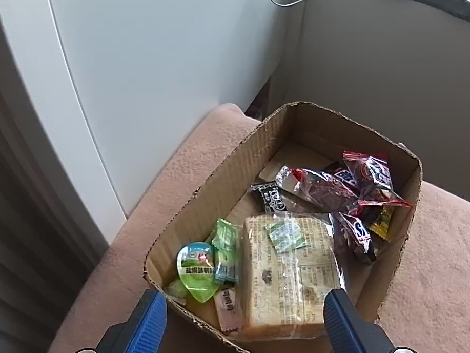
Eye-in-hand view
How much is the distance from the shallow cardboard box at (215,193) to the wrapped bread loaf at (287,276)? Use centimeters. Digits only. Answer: 9.7
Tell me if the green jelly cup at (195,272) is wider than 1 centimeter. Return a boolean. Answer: True
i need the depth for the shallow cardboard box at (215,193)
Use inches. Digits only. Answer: 11.1
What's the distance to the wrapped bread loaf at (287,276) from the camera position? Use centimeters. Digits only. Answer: 24.3
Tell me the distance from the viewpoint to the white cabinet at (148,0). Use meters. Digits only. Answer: 0.214
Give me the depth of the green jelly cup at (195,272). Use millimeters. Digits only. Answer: 254
